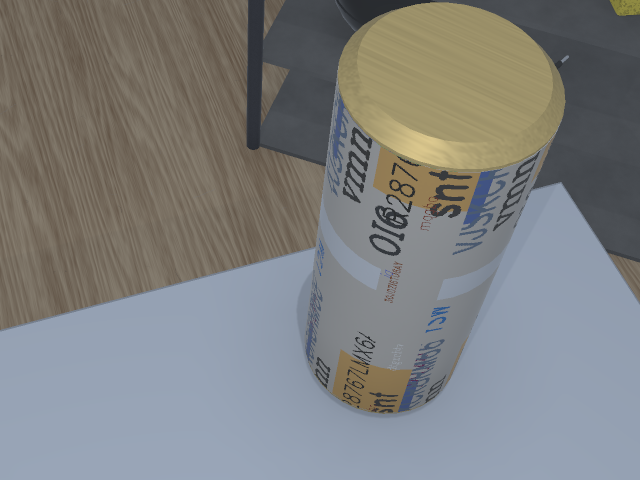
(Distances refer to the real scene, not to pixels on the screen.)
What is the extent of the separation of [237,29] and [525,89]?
123.8 cm

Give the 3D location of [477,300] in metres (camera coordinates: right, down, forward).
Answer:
(0.044, 0.017, 0.251)

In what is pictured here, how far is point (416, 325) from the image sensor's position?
0.248 m

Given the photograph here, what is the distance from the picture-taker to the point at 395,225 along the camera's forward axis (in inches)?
8.40

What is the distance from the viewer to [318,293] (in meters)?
0.267

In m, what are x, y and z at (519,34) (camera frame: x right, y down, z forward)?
(0.047, -0.049, 0.213)

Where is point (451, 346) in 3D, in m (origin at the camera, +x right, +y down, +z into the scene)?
(0.039, 0.032, 0.268)

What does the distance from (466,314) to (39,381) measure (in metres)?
0.143

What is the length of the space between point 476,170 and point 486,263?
1.76 inches

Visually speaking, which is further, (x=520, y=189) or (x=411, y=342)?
(x=411, y=342)

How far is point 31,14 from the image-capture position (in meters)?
1.378

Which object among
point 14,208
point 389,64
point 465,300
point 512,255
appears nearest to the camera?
point 389,64

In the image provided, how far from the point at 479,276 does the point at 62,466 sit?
0.144 m

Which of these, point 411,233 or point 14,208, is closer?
point 411,233

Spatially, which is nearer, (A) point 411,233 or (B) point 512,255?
(A) point 411,233

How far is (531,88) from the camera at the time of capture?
203 millimetres

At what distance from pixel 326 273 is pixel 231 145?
102.1cm

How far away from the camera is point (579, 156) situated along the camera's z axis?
1.284m

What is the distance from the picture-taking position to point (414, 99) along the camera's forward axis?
19.8 centimetres

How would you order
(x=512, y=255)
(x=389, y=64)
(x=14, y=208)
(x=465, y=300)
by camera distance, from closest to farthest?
(x=389, y=64)
(x=465, y=300)
(x=512, y=255)
(x=14, y=208)

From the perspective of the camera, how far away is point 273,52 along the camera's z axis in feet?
3.701

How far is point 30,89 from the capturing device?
4.229 feet

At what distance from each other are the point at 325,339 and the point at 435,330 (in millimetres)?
40
